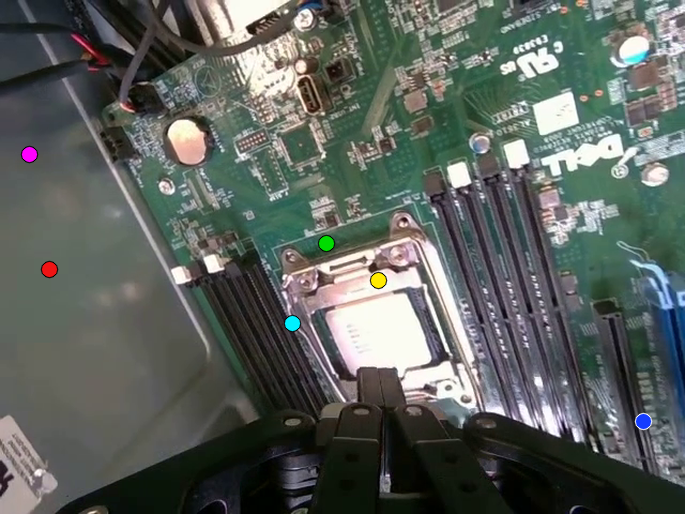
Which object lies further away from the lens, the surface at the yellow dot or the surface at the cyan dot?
surface at the cyan dot

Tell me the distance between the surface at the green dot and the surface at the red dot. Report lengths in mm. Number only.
111

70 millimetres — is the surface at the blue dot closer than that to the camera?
no

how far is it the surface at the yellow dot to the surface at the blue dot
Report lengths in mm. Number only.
132

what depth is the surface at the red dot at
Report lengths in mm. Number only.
160

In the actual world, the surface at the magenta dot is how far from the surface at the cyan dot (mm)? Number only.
133

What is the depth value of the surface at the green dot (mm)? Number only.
193

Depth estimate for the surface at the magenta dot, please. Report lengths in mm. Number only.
165

